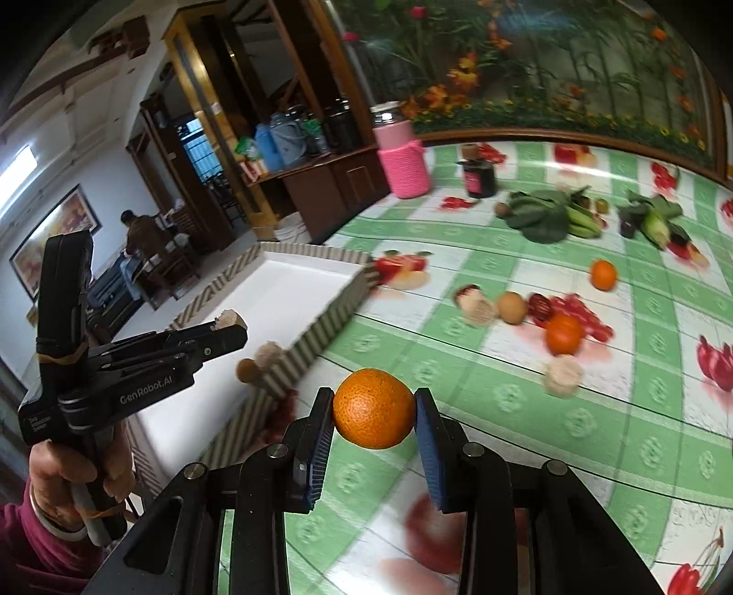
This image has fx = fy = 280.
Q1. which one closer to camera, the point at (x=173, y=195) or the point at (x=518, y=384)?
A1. the point at (x=518, y=384)

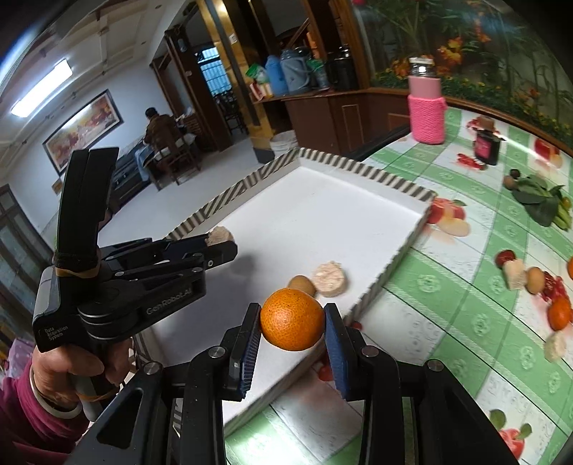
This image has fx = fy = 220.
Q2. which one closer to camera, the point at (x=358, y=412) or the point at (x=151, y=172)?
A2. the point at (x=358, y=412)

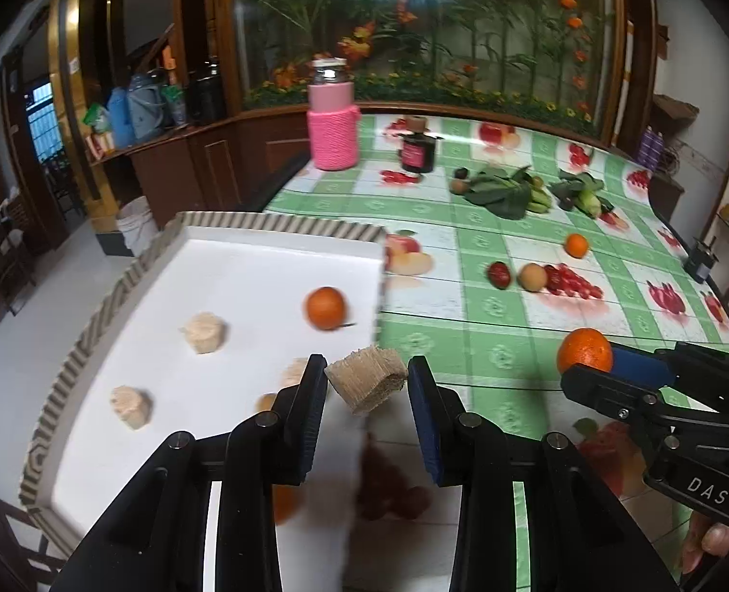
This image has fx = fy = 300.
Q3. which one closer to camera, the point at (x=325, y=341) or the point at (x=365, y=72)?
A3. the point at (x=325, y=341)

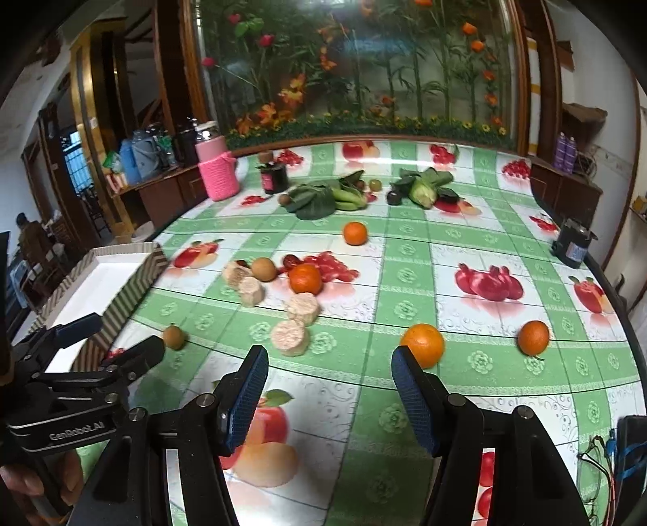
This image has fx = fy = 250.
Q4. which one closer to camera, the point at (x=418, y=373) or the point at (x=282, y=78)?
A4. the point at (x=418, y=373)

